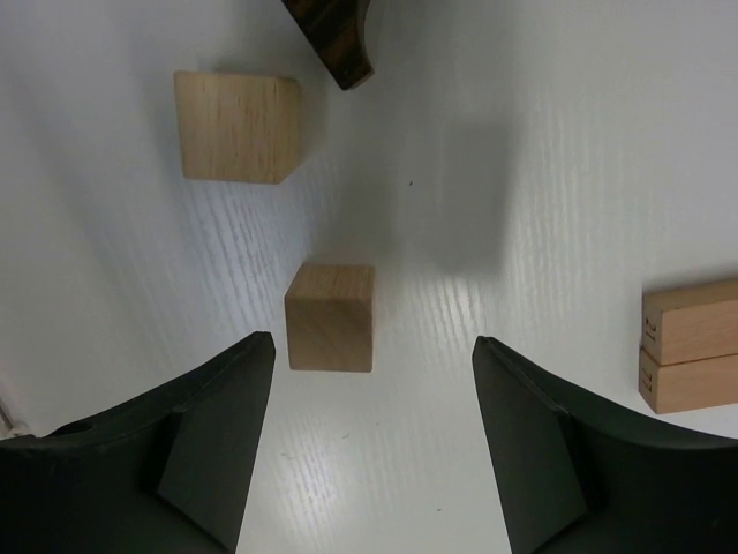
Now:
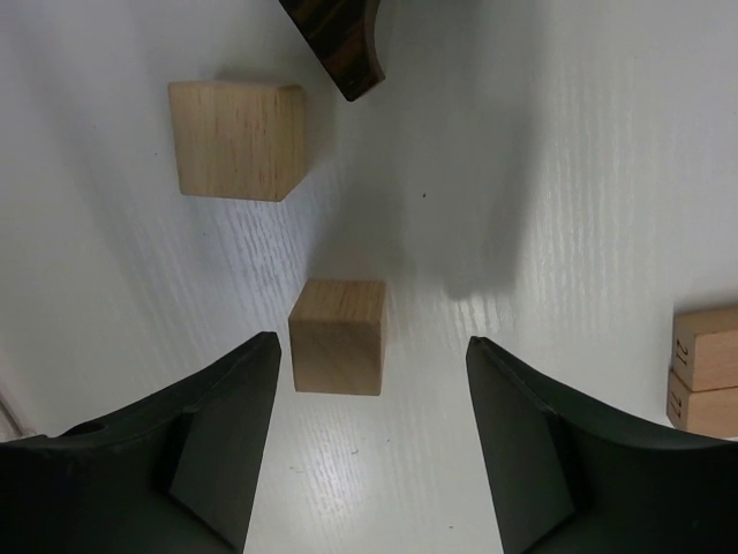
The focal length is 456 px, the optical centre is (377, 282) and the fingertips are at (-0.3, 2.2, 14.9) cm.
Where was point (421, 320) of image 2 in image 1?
[408, 303]
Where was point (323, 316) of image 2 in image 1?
[317, 295]
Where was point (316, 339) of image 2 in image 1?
[310, 317]
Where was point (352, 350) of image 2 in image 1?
[345, 327]
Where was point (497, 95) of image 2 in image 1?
[477, 91]
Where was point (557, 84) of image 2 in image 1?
[532, 82]
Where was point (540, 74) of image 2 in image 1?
[516, 72]
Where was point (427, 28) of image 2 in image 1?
[412, 26]
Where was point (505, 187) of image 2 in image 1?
[486, 176]
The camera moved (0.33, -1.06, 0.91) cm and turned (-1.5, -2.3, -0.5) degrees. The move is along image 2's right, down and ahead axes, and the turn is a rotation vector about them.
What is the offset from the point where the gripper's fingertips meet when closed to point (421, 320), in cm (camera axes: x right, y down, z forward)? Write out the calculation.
Match in image 1: (408, 303)
Lens distortion: small
With the camera's turn undone = (408, 303) rotated by (1.5, 2.3, 0.5) degrees = (426, 291)
Disparity in y = 291 - 320 = -29 px
Pixels from centre = 291 - 282 = 9 px
Depth = (focal length * move down - pixels from centre * move ahead) / disparity = (456 * (-1.06) - 9 * 0.91) / (-29) = (-483.36 - 8.19) / (-29) = -491.55 / (-29) = 16.9 cm
Right of the camera = (x - centre x) * depth / focal length = (421 - 377) * 16.9 / 456 = 1.6 cm
Down from the camera = (y - centre y) * depth / focal length = (320 - 282) * 16.9 / 456 = 1.4 cm
From the fingertips = (right, down, depth) - fingertips = (1.6, 1.4, 16.9) - (-0.3, 2.2, 14.9) = (1.9, -0.8, 2.0) cm
Between the fingers? no
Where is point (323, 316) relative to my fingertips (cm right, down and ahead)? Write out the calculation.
Match in image 1: (317, 295)
Lens distortion: small
With the camera's turn undone = (317, 295) rotated by (1.5, 2.3, 0.5) degrees = (335, 283)
Disparity in y = 283 - 316 = -33 px
Pixels from centre = 283 - 282 = 1 px
Depth = (focal length * move down - pixels from centre * move ahead) / disparity = (456 * (-1.06) - 1 * 0.91) / (-33) = (-483.36 - 0.91) / (-33) = -484.27 / (-33) = 14.7 cm
Right of the camera = (x - centre x) * depth / focal length = (323 - 377) * 14.7 / 456 = -1.7 cm
Down from the camera = (y - centre y) * depth / focal length = (316 - 282) * 14.7 / 456 = 1.1 cm
From the fingertips = (right, down, depth) - fingertips = (-1.7, 1.1, 14.7) - (-0.3, 2.2, 14.9) = (-1.4, -1.1, -0.2) cm
Between the fingers? maybe
